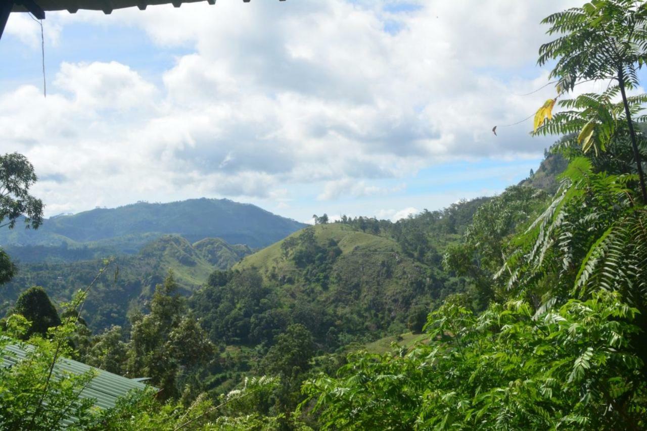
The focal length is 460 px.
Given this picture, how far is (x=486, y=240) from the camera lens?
23.3 meters

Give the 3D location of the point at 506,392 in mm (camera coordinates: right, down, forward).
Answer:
(1231, 1192, 3074)

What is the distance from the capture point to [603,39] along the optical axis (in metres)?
5.44

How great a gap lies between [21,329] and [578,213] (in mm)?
5681

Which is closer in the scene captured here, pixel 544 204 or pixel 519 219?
pixel 544 204

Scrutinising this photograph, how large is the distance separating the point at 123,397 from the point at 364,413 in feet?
8.20

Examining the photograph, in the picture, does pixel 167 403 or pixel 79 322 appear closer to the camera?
pixel 167 403

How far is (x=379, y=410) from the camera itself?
413 cm

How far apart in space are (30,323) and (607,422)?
5.42 meters

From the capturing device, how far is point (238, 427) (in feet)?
16.6

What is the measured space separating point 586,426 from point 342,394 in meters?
1.90

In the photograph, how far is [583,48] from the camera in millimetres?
5645

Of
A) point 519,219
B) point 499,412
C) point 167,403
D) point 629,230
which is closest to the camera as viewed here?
point 499,412

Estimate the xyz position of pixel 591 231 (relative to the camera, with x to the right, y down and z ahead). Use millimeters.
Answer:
(2775, 167, 4734)

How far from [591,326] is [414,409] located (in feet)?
5.60

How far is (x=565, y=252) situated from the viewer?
4.77 metres

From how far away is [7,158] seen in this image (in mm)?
21734

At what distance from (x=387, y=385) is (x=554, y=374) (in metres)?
1.43

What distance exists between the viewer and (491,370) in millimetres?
3814

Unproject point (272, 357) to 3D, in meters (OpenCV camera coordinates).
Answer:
(-5.95, 16.53, 53.06)

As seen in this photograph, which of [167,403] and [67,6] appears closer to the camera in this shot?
[67,6]

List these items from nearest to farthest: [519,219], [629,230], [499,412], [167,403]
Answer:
[499,412] < [629,230] < [167,403] < [519,219]

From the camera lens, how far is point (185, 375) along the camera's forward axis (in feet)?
196
